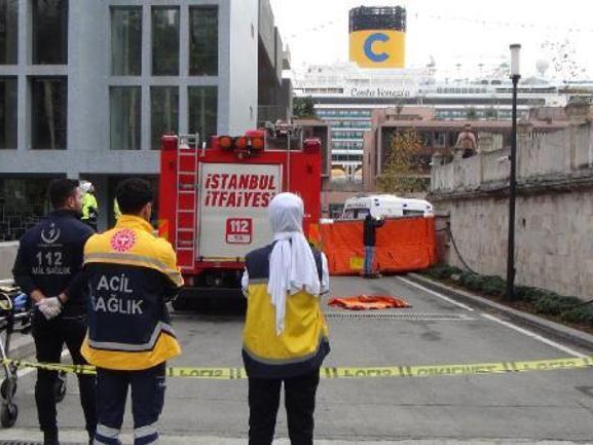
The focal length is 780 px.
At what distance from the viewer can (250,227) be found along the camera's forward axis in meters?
12.7

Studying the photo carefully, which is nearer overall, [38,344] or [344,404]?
[38,344]

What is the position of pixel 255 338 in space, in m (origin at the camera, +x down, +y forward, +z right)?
(0.67, 4.48, -0.24)

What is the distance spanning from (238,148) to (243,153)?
0.11 m

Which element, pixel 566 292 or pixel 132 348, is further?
pixel 566 292

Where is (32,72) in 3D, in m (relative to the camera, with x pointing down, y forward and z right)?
(-6.50, 33.58, -11.44)

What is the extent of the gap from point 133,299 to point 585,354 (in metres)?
7.98

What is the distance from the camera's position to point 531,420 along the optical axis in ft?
22.5

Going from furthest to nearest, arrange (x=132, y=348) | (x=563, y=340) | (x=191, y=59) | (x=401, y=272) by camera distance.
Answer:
(x=191, y=59) > (x=401, y=272) > (x=563, y=340) > (x=132, y=348)

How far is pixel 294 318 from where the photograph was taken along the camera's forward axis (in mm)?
4430

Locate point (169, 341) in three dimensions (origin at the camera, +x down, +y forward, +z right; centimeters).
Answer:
(70, 458, -75)

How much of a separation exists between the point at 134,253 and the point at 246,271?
0.67 metres

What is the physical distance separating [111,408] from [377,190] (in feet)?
232

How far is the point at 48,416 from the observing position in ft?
17.8

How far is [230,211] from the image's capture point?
1282 centimetres

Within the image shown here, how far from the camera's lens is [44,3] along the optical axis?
34.1 m

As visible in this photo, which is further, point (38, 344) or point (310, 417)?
point (38, 344)

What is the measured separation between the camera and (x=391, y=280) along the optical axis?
23397 millimetres

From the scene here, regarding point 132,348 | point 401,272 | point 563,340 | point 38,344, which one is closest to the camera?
point 132,348

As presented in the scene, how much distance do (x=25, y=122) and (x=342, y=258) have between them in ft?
55.9

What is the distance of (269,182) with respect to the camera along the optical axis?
12.8m

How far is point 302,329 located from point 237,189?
8513mm

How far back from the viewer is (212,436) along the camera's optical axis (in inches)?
245
